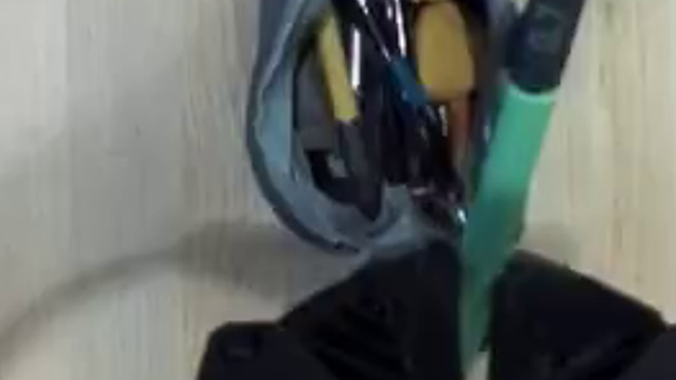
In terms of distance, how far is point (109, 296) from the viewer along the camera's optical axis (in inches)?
16.30

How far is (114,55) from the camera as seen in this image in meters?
0.41

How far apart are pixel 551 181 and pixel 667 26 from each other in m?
0.09

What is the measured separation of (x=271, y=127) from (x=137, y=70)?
9.8 cm

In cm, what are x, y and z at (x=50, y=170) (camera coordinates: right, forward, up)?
(-11.8, 41.3, 0.8)

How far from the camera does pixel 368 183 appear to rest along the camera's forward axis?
390 mm

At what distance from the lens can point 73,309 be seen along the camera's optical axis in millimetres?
413

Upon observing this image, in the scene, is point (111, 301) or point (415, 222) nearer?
point (415, 222)

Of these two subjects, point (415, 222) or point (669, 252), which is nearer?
point (415, 222)

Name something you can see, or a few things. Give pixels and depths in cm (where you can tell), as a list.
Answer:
- open bag (368, 14): 38.5 cm
- green pen (510, 170)

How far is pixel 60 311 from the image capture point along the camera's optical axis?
41.3 centimetres

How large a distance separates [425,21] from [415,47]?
1.1 centimetres

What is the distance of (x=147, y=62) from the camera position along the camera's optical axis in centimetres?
41.5

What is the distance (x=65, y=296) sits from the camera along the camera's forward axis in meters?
0.41

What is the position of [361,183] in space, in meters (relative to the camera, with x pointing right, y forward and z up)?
(0.010, 0.387, 0.003)

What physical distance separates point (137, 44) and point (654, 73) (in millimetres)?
231

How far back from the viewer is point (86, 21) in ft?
1.36
